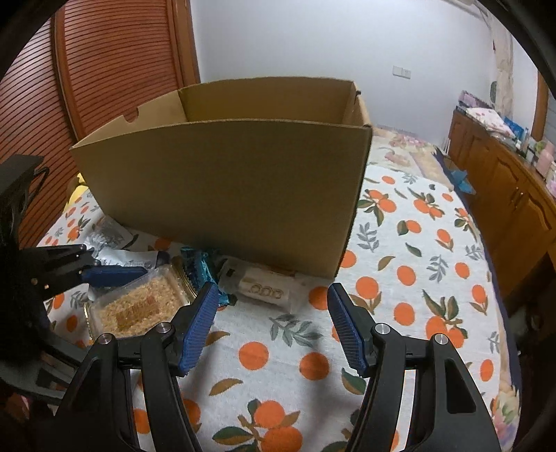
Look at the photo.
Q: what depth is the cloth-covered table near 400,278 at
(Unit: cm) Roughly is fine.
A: 16 cm.
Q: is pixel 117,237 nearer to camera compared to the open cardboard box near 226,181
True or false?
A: False.
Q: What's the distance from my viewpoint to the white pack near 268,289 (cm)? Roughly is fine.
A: 15 cm.
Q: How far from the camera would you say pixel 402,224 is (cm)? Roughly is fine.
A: 21 cm.
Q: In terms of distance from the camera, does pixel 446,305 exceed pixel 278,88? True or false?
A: False.
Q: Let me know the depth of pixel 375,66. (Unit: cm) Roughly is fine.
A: 129 cm.
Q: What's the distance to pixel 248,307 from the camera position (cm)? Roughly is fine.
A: 16 cm.
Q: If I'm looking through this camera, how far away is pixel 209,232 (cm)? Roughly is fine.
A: 17 cm.
